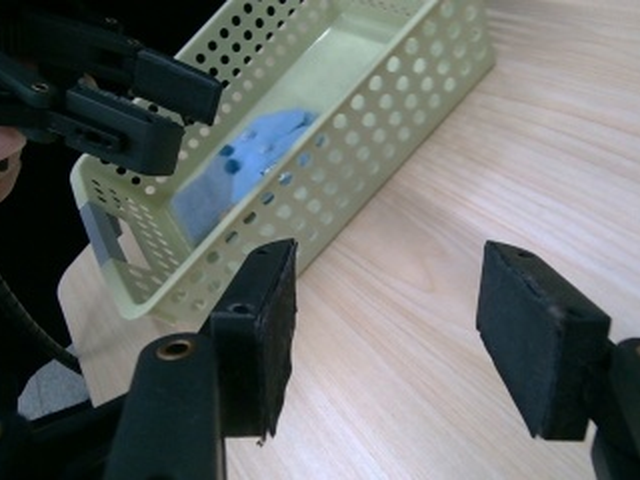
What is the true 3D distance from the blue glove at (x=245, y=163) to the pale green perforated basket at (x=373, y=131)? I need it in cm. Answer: 13.0 cm
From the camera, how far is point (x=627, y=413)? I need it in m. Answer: 0.056 m
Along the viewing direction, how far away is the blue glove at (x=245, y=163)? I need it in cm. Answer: 35.7 cm
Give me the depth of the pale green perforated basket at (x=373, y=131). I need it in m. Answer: 0.266 m
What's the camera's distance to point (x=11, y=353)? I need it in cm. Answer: 119.7 cm
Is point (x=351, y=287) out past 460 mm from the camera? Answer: Nope
